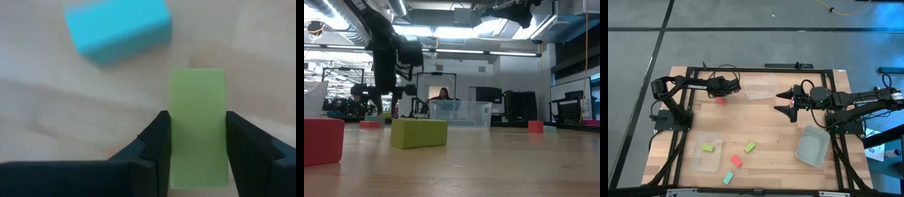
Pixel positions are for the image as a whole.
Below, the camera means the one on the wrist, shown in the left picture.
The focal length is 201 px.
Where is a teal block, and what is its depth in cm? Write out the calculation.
Position in the image: (117, 22)
Edge pixels: (74, 42), (168, 9)
Apparent span = sqrt((168 - 74)^2 + (42 - 9)^2) = 100 px
True span ≈ 6.0 cm
Depth = focal length * true span / apparent span = 201 * 6.0 / 100 = 12.1 cm
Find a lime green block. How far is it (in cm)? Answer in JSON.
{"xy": [197, 123], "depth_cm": 10.3}
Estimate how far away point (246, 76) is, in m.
0.15
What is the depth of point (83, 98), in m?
0.14
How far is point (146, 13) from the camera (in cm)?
12.3
